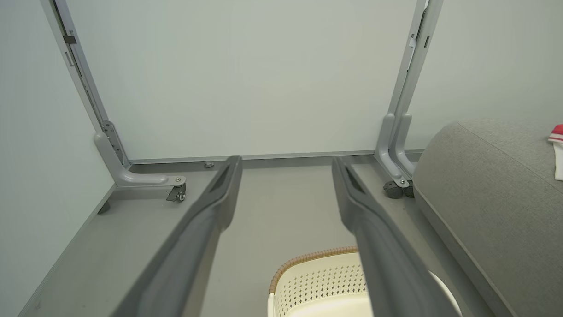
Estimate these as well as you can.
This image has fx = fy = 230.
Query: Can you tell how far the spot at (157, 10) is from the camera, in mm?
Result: 621 mm
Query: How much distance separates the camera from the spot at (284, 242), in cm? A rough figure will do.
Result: 67 cm
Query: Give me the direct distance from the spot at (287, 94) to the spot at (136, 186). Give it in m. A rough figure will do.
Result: 0.61 m
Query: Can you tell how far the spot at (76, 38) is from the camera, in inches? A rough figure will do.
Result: 25 in
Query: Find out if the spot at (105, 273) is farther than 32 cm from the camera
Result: yes
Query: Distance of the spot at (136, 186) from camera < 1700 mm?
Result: yes
